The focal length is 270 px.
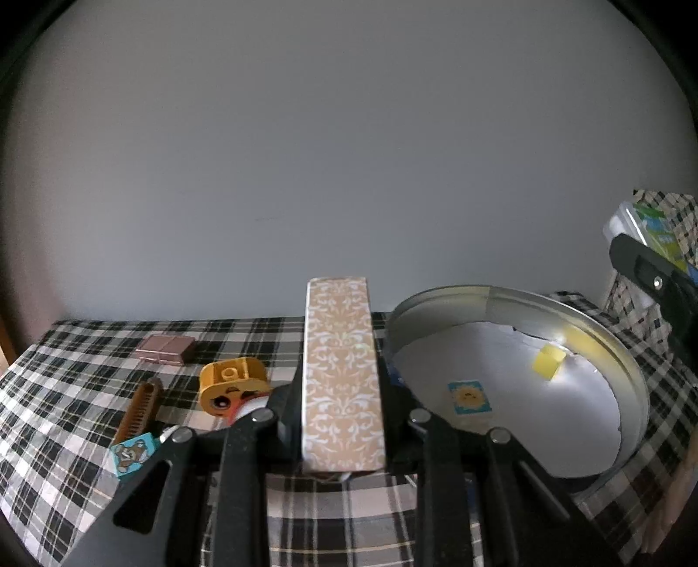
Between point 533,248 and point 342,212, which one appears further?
point 533,248

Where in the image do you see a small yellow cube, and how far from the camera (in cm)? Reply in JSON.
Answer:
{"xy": [548, 362], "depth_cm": 21.4}

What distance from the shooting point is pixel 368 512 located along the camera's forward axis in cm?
12.9

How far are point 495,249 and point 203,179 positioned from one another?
0.432 meters

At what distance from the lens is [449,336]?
0.989ft

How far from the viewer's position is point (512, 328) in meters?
0.303

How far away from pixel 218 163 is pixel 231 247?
114mm

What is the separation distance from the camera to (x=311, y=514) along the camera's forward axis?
128mm

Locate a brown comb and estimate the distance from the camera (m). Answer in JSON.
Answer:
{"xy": [139, 410], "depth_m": 0.173}

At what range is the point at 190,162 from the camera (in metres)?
0.273

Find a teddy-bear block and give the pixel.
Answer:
(130,454)

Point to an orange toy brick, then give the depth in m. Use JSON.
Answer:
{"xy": [230, 385], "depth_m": 0.189}

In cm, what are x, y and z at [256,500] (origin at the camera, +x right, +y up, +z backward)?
(-1.9, -4.6, -4.6)

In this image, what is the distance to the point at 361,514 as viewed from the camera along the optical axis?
5.02 inches

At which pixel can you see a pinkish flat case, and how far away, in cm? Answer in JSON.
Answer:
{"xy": [165, 349], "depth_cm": 26.1}

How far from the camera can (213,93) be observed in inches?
9.29

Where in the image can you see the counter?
(65,392)

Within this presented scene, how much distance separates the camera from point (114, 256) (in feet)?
1.009

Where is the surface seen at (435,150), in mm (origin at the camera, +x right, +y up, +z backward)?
(123, 193, -294)

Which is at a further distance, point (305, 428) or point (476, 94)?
point (476, 94)

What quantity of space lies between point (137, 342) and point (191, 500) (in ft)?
1.164

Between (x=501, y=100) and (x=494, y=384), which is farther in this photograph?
(x=501, y=100)

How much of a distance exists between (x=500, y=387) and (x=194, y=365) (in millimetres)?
327
